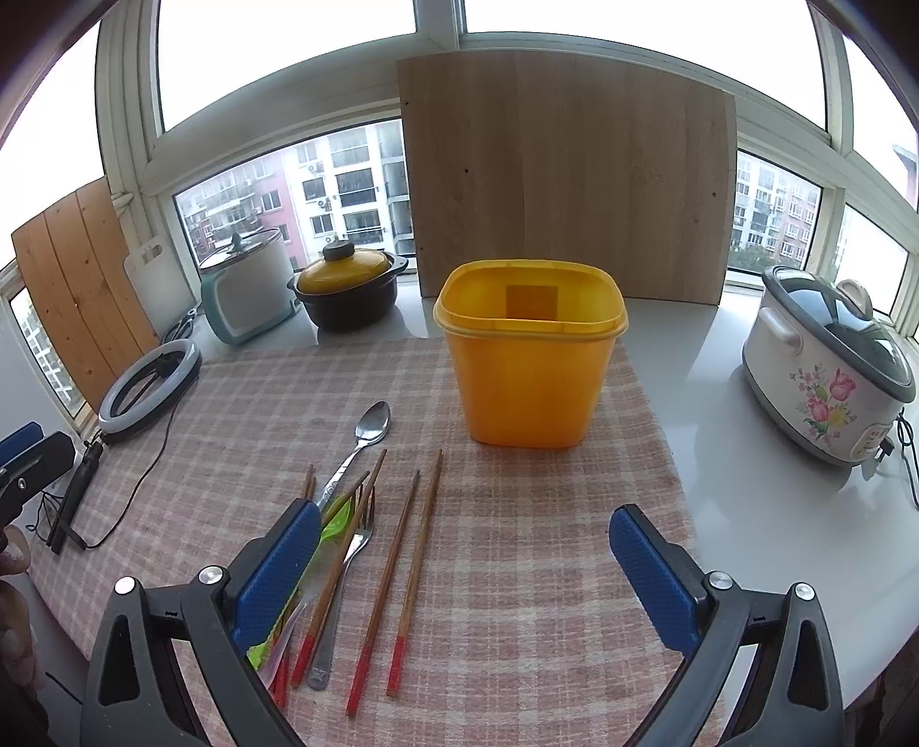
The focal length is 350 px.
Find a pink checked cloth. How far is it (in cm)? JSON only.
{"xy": [517, 545], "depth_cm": 25.9}
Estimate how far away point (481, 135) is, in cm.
40.8
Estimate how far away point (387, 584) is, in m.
0.240
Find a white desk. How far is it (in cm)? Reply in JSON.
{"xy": [717, 368], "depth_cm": 39.4}
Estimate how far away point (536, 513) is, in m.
0.278
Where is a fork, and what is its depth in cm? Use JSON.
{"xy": [344, 568], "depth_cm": 25.1}
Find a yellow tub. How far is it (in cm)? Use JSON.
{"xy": [531, 368], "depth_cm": 25.0}
